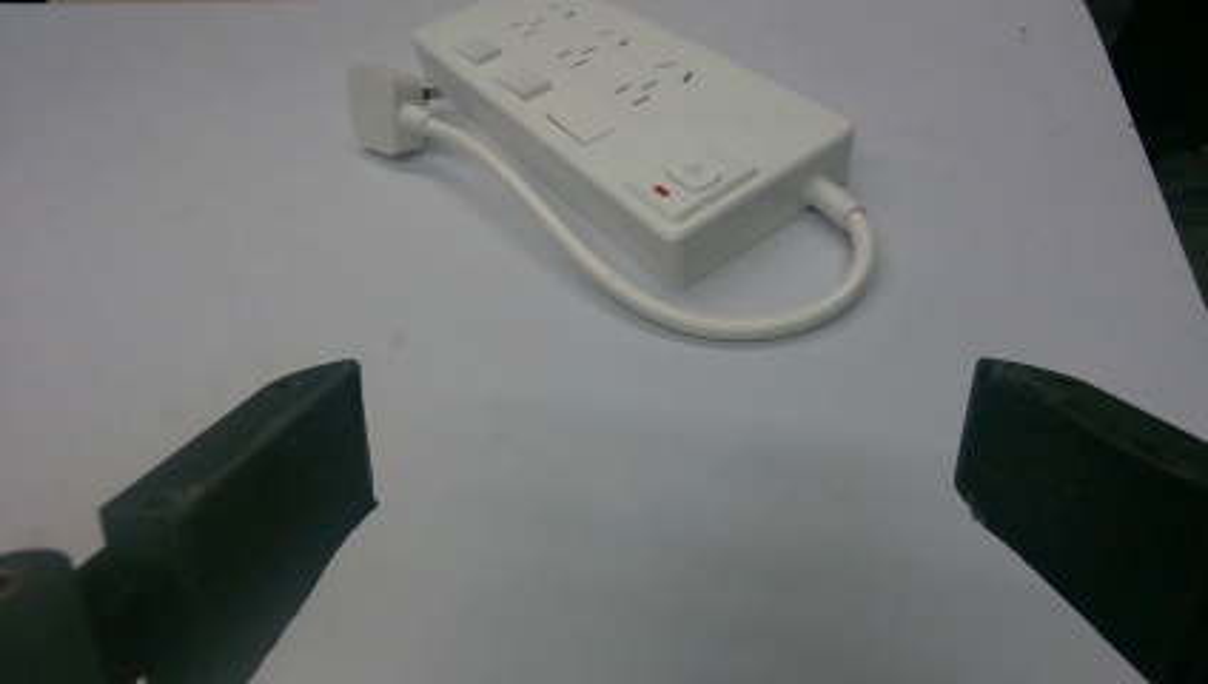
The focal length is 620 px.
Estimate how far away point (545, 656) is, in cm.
14.6
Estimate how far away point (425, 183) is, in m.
0.273
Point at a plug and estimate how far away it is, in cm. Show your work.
Location: (383, 89)
Edges: (390, 69), (390, 155)
Size in the image = 155 - 69 = 86 px
True size ~ 3.6 cm
Depth = focal length * true size / size in the image = 620 * 3.6 / 86 = 26.0 cm
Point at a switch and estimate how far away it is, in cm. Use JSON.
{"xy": [480, 49], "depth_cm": 28.8}
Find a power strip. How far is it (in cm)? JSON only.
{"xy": [673, 143], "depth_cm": 22.2}
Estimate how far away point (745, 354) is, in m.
0.192
